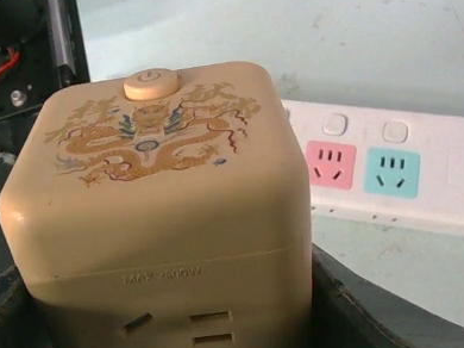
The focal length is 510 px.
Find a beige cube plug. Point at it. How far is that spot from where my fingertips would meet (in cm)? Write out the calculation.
Where the fingertips would meet: pixel (177, 246), depth ≈ 14.9 cm
Beige cube plug: pixel (152, 206), depth ≈ 8.6 cm
Forward = object depth - fingertip depth = 8.6 - 14.9 = -6.3 cm
Right of the fingertips ≈ -0.4 cm
Down from the fingertips ≈ -1.4 cm
Straight-line distance = √(forward² + right² + down²) = √((-6.3)² + (-0.4)² + (-1.4)²) = 6.5 cm
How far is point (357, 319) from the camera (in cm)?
8.6
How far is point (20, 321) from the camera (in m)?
0.10
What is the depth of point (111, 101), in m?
0.12
